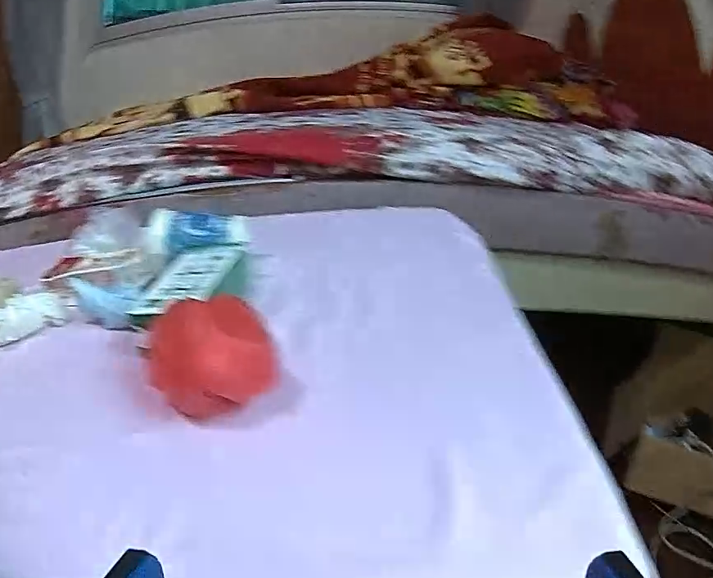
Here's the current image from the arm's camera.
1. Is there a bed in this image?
yes
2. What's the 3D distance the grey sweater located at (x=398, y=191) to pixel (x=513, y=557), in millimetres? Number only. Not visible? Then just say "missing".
missing
